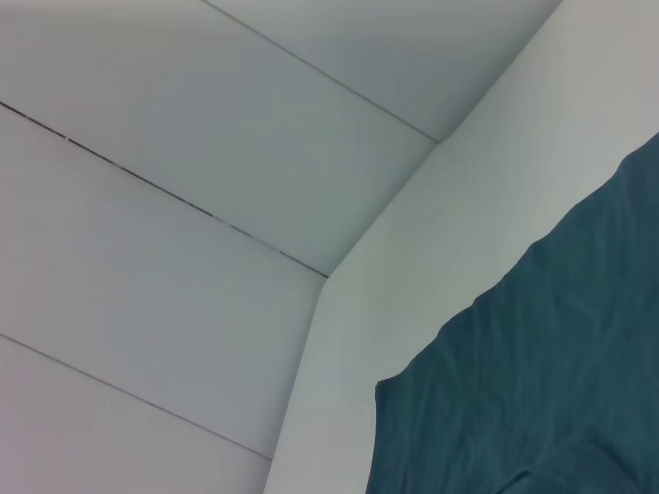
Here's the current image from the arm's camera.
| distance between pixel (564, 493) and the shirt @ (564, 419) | 54 mm |
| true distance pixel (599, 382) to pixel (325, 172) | 765 mm |
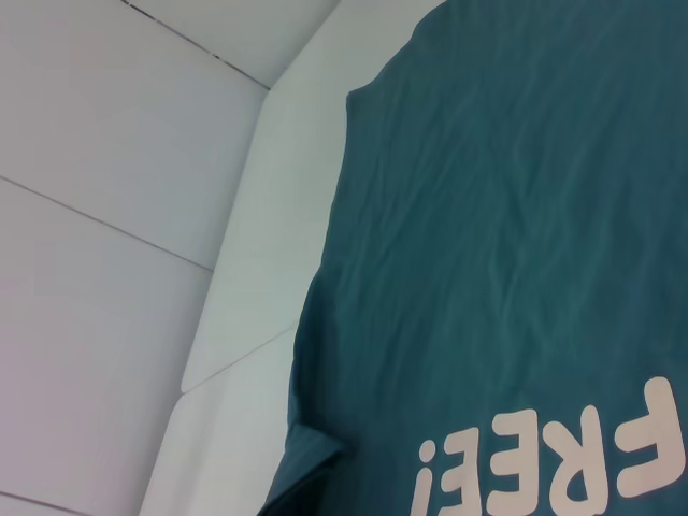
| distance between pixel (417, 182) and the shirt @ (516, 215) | 147 mm |
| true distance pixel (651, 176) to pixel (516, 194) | 104 mm |
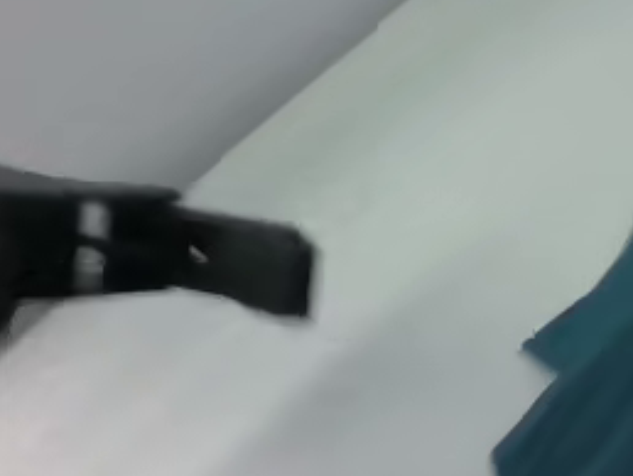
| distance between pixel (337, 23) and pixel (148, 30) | 115 mm |
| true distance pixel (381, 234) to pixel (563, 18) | 145 mm |
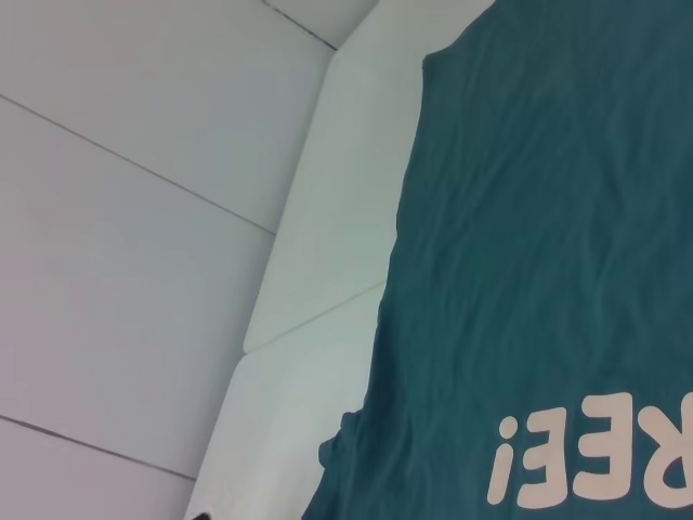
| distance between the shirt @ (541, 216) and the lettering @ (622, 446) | 181 mm |
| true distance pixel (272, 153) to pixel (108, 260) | 318 mm |
